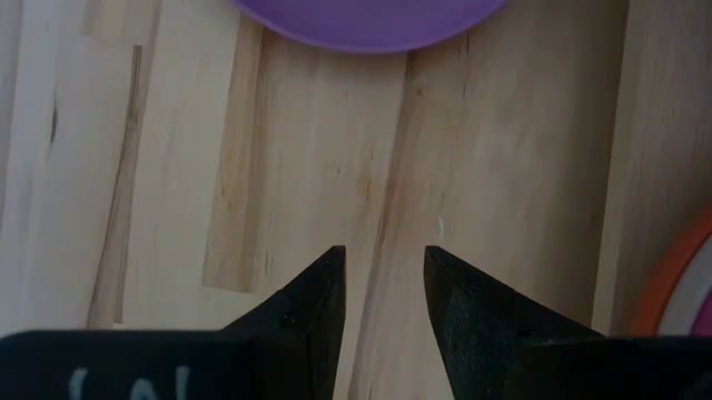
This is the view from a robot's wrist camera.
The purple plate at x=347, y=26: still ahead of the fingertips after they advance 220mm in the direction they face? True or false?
false
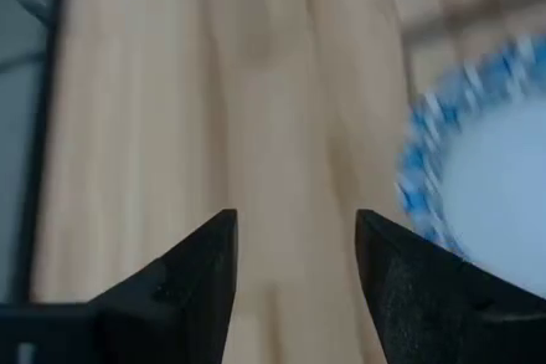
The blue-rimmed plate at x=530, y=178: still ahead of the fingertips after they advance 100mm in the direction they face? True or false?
true
